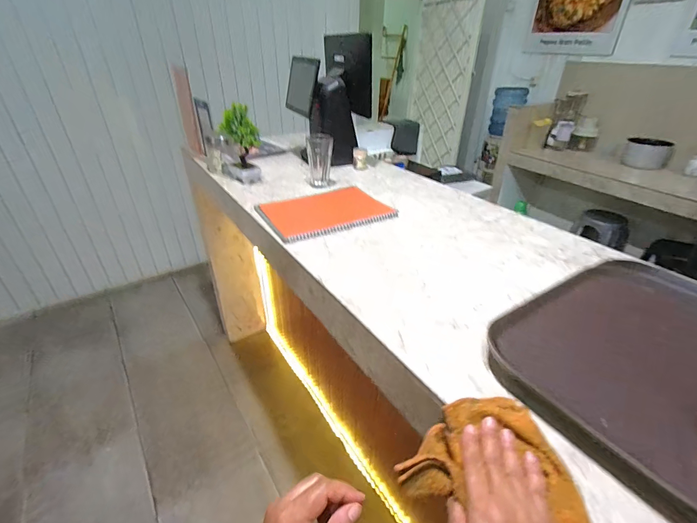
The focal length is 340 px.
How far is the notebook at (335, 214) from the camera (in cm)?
91.8
